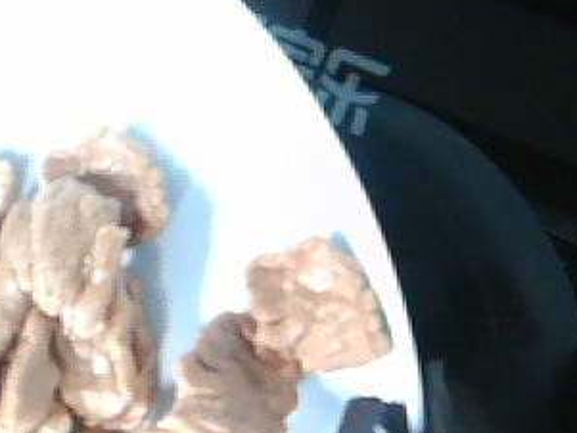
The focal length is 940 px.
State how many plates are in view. There is one plate in view.
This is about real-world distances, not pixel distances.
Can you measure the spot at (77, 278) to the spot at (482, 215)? 3 in
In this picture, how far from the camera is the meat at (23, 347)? 6 in
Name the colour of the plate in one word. White
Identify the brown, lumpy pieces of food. They look like pieces of cooked meat.
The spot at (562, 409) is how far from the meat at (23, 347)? 3 in
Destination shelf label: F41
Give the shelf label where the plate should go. The plate should go to shelf F41.
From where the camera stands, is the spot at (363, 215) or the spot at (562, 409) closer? The spot at (363, 215)
